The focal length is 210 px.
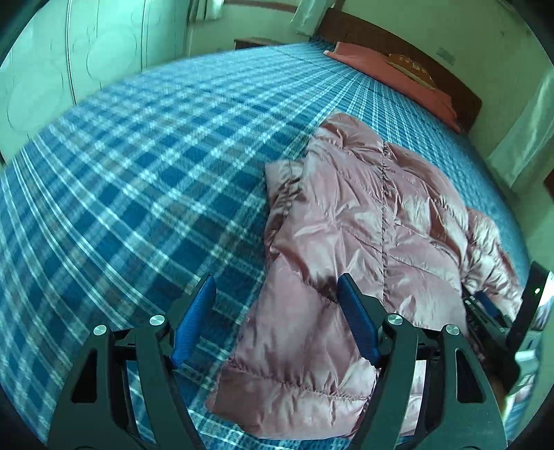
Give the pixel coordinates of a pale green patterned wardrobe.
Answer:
[69,69]

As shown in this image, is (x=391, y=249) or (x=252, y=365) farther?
(x=391, y=249)

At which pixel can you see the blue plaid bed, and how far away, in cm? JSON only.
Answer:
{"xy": [139, 179], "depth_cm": 17.0}

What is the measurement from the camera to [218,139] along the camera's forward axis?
22.8 centimetres

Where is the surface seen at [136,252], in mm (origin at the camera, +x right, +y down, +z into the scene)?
(-106, 21, 136)

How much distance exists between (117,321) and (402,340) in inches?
6.43

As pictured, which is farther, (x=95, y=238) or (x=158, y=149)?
(x=158, y=149)

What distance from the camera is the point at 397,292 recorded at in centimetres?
13.7

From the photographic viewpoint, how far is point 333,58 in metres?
0.942

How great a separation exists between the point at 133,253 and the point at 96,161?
13.6 centimetres

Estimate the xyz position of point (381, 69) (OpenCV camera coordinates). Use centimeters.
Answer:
(63.0, -93.2, 92.2)

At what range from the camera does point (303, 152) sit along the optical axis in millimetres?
256

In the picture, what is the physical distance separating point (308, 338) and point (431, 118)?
3.970 feet

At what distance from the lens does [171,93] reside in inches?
10.86

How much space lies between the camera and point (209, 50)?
1.541 metres

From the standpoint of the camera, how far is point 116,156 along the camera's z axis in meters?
0.179

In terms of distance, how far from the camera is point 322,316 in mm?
117

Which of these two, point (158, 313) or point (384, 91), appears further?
point (384, 91)

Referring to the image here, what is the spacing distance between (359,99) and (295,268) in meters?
0.582
